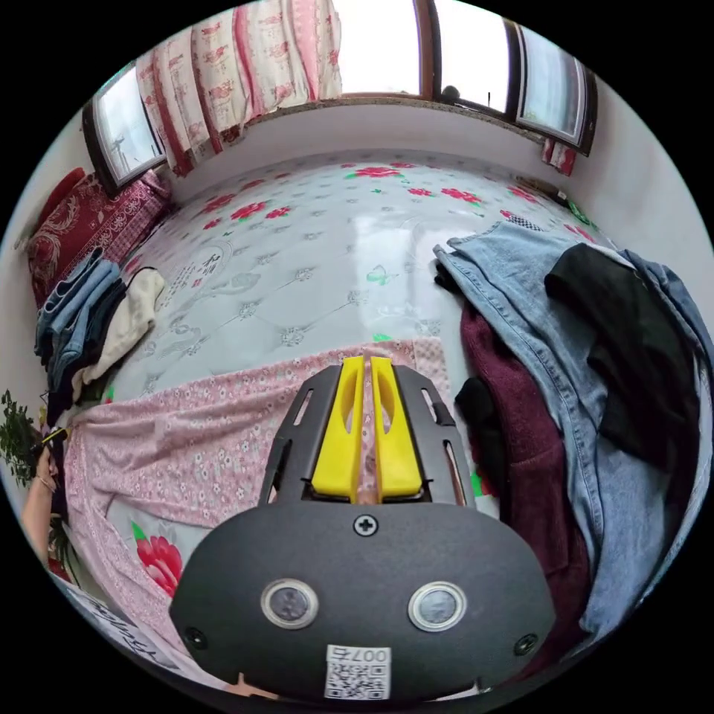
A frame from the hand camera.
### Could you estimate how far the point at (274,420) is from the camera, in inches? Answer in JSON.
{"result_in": 9.2}

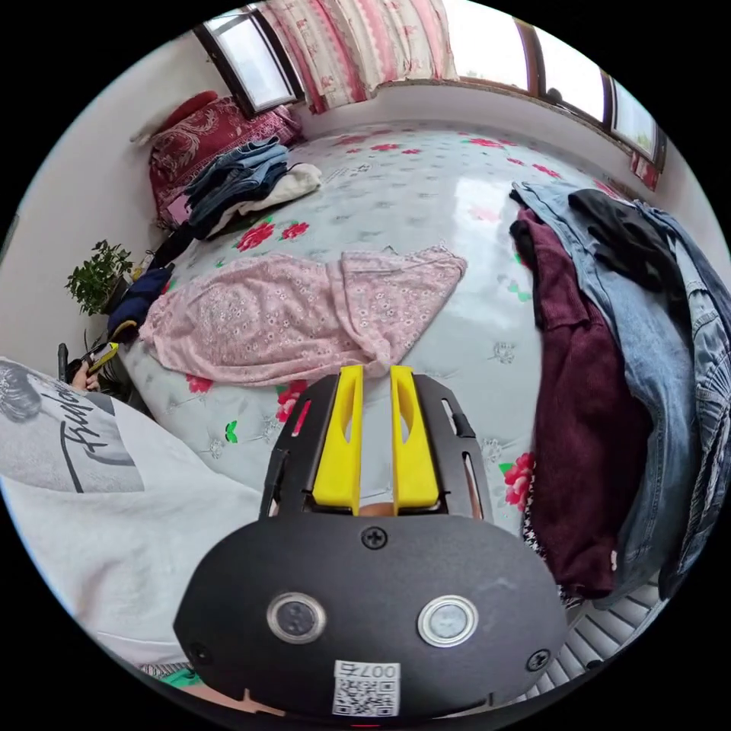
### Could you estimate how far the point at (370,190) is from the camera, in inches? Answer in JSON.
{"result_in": 19.2}

